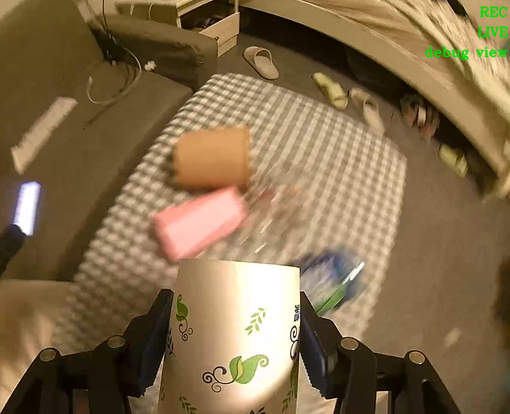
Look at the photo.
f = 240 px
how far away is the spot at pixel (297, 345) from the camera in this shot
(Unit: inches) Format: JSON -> {"answer_in": 3.4}
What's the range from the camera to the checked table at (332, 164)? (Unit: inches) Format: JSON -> {"answer_in": 14.6}
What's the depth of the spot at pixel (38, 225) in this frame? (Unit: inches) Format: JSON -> {"answer_in": 18.8}
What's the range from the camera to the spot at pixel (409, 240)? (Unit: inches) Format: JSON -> {"answer_in": 35.4}
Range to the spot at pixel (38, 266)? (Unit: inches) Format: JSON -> {"answer_in": 17.5}
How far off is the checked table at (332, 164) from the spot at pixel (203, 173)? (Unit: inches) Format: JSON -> {"answer_in": 8.1}
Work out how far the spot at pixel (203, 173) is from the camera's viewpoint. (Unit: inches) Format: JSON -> {"answer_in": 11.2}
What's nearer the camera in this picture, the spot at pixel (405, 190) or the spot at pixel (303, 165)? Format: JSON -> {"answer": "spot at pixel (303, 165)"}
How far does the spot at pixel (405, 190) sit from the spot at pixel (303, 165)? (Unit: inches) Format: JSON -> {"answer_in": 34.7}
